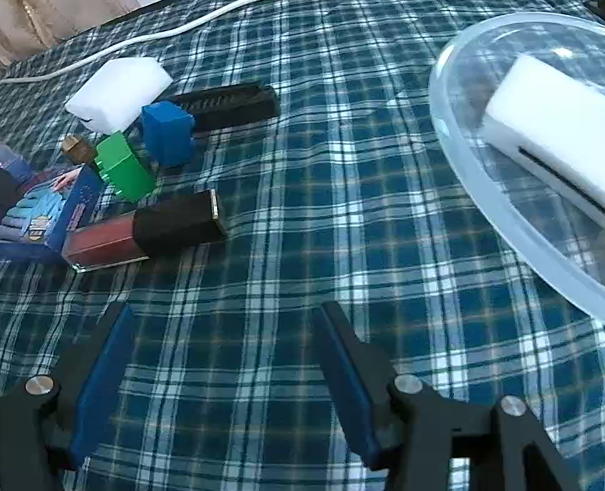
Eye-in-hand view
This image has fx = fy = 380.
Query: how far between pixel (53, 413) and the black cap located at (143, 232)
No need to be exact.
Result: Pixel (53, 413) and the black cap located at (143, 232) are 12 centimetres apart.
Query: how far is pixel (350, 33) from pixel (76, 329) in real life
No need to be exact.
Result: The real-world distance between pixel (76, 329) and pixel (350, 33) is approximately 29 centimetres.
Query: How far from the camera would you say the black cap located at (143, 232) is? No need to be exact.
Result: The distance between the lens and the black cap located at (143, 232) is 17 centimetres.
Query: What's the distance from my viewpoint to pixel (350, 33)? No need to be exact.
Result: From the lens, pixel (350, 33) is about 28 centimetres away.
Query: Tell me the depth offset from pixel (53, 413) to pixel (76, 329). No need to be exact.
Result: Taking pixel (53, 413) as the reference, pixel (76, 329) is farther away by 11 centimetres.
